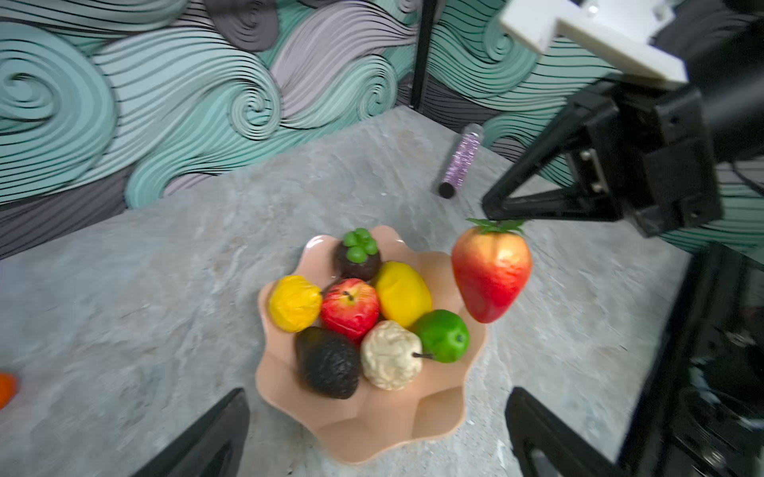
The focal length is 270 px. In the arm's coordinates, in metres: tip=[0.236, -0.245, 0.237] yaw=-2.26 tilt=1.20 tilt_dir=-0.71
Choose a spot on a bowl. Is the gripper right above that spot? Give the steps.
Bowl: at (380, 419)
Where the gripper would land: (365, 460)
Gap right in the image: about 0.015 m
Gap up in the image: about 0.033 m
Image right, in the arm's axes = (cos(yaw), sin(yaw)) = (cos(-2.26), sin(-2.26)) = (-0.636, -0.772)
Image up, in the arm's axes = (-sin(yaw), cos(yaw)) = (0.772, -0.636)
Move = gap right * image right + gap up * image up = 0.015 * (-0.636, -0.772) + 0.033 * (0.772, -0.636) = (0.016, -0.033) m
Goal = tip + move = (0.236, -0.245) + (0.016, -0.033) = (0.252, -0.278) m
Distance to move = sqrt(0.016^2 + (-0.033)^2) = 0.037 m
Lined up (within 0.02 m)? 0.037 >= 0.02, so no
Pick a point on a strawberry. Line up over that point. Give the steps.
Strawberry: at (492, 260)
Where the gripper would land: (365, 460)
Gap right in the image: about 0.087 m
Gap up in the image: about 0.094 m
Image right, in the arm's axes = (cos(yaw), sin(yaw)) = (cos(-2.26), sin(-2.26)) = (-0.636, -0.772)
Image up, in the arm's axes = (-sin(yaw), cos(yaw)) = (0.772, -0.636)
Move = gap right * image right + gap up * image up = 0.087 * (-0.636, -0.772) + 0.094 * (0.772, -0.636) = (0.017, -0.127) m
Goal = tip + move = (0.236, -0.245) + (0.017, -0.127) = (0.253, -0.372) m
Distance to move = sqrt(0.017^2 + (-0.127)^2) = 0.128 m
Lined up before the move (within 0.02 m)? 0.128 >= 0.02, so no
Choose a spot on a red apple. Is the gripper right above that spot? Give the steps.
Red apple: at (351, 302)
Where the gripper would land: (365, 460)
Gap right in the image: about -0.018 m
Gap up in the image: about 0.132 m
Image right, in the arm's axes = (cos(yaw), sin(yaw)) = (cos(-2.26), sin(-2.26)) = (-0.636, -0.772)
Image up, in the arm's axes = (-sin(yaw), cos(yaw)) = (0.772, -0.636)
Move = gap right * image right + gap up * image up = -0.018 * (-0.636, -0.772) + 0.132 * (0.772, -0.636) = (0.113, -0.070) m
Goal = tip + move = (0.236, -0.245) + (0.113, -0.070) = (0.349, -0.315) m
Distance to move = sqrt(0.113^2 + (-0.070)^2) = 0.133 m
Lined up (within 0.02 m)? 0.133 >= 0.02, so no
